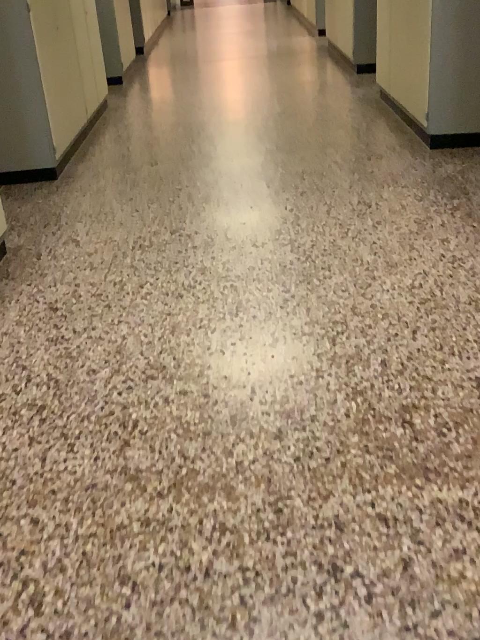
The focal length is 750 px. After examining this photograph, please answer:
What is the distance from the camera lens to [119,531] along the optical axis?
2.08m

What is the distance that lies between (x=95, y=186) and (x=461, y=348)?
296 cm

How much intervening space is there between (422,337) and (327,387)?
0.49 meters

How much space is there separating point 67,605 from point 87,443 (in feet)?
2.20

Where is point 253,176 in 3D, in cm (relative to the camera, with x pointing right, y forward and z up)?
(9, 490, 95)

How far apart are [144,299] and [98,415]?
913 mm

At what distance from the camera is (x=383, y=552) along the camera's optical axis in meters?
1.94

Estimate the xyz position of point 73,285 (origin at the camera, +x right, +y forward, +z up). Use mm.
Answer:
(-805, 3610, 170)

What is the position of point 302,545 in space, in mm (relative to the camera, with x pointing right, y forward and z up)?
(163, 1985, -585)

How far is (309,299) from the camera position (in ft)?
10.8

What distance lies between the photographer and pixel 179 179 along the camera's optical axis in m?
4.94

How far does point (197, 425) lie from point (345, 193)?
240 centimetres

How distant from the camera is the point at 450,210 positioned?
4107mm

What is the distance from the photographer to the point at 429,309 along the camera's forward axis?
3095 mm

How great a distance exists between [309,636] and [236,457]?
691 mm

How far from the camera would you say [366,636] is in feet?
5.67

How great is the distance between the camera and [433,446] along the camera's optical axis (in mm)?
2303

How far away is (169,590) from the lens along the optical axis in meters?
1.88
